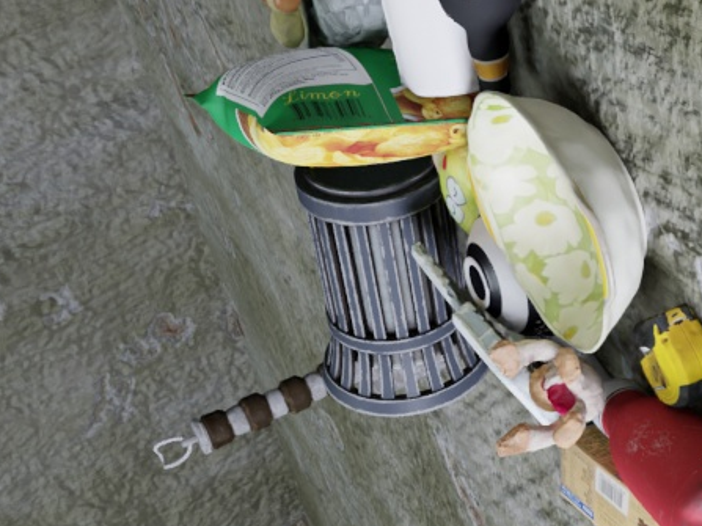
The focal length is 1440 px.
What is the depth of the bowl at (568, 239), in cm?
98.4
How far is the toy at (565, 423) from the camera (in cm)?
103.3
